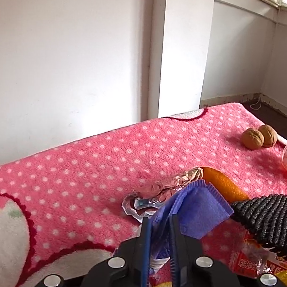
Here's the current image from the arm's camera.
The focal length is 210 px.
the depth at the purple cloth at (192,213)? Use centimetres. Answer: Somewhere near 12.7 cm.
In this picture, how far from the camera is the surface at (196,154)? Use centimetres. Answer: About 28.0 cm from the camera.
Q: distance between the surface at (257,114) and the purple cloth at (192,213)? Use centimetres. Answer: roughly 169.8 cm
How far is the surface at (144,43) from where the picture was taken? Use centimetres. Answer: Roughly 89.7 cm from the viewpoint.
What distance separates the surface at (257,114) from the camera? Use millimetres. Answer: It's 1535 mm away.
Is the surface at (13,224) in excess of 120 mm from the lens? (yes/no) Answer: Yes
